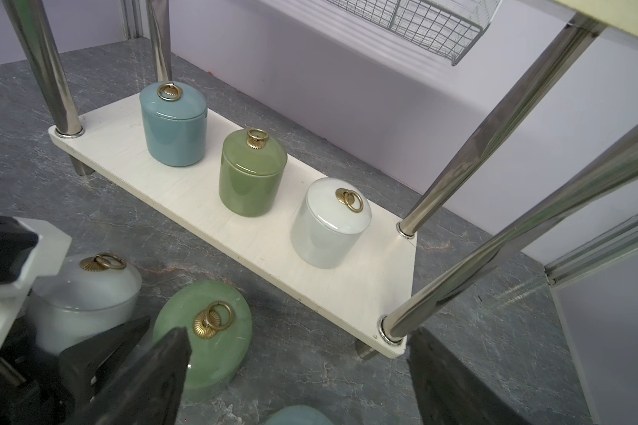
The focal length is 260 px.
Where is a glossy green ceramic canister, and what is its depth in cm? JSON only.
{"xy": [212, 356], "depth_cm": 20.4}
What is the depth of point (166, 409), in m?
0.082
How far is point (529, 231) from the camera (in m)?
0.161
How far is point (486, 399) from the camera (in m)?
0.063
